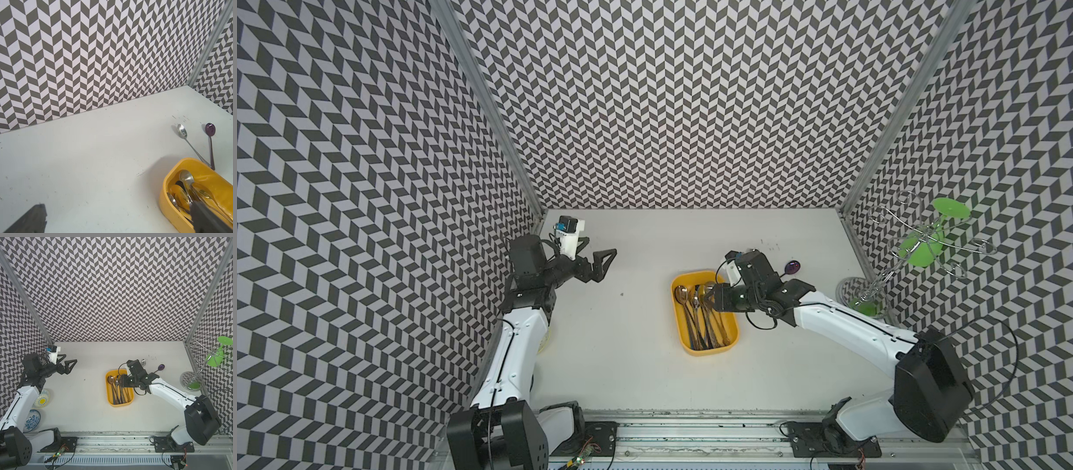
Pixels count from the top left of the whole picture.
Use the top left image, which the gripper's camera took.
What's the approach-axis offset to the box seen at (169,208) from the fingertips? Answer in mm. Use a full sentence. For the fingertips to be even with the box seen at (169,208), the arm must advance 145 mm.
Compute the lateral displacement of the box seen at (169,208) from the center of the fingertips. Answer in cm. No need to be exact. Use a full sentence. The horizontal offset in the image from the tool tip to the box seen at (169,208) is 13 cm to the right.
